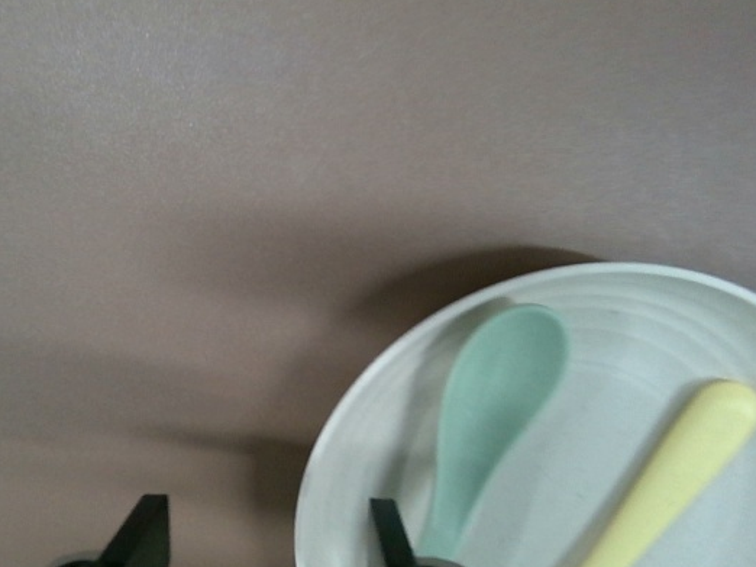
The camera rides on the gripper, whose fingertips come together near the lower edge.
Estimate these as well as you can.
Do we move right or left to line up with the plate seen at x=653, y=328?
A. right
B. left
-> A
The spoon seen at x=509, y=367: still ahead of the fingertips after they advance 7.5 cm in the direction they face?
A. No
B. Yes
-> A
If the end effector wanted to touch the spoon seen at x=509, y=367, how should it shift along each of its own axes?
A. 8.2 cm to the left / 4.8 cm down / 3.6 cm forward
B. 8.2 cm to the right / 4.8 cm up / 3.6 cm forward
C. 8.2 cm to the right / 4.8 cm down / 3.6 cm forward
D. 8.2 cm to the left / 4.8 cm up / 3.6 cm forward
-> B
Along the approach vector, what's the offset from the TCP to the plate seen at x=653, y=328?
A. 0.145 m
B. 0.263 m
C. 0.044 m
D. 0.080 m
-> C
